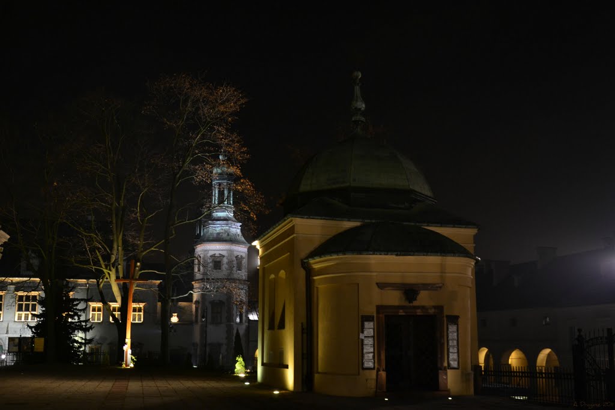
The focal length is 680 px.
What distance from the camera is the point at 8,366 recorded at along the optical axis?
31.0 m

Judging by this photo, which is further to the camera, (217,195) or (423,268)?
(217,195)

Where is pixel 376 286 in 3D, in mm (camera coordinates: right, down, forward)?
(2135, 2513, 20938)

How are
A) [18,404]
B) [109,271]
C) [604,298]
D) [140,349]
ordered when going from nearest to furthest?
[18,404] < [109,271] < [604,298] < [140,349]

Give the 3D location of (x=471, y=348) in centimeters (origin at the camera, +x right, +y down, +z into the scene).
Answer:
(563, 493, 2339)

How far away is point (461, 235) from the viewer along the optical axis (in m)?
24.9

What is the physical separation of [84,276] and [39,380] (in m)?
42.3

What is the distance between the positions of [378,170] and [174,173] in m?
12.6

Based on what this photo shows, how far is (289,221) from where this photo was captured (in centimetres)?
2334

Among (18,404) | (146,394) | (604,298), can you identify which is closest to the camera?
(18,404)

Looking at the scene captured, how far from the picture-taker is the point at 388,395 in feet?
66.5

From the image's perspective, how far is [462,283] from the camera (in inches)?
852

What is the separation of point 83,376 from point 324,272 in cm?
1073

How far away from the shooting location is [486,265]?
61938 millimetres

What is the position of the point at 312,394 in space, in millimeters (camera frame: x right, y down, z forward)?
(140, 5901, 21156)

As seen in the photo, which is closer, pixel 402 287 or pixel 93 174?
pixel 402 287

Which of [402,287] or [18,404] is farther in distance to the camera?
[402,287]

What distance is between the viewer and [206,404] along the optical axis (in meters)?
16.7

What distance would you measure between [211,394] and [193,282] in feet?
142

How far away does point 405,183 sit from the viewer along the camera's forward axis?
25.5 metres

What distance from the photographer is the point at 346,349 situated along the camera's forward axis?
2091cm

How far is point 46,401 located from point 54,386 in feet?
15.6

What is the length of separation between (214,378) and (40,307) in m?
41.4
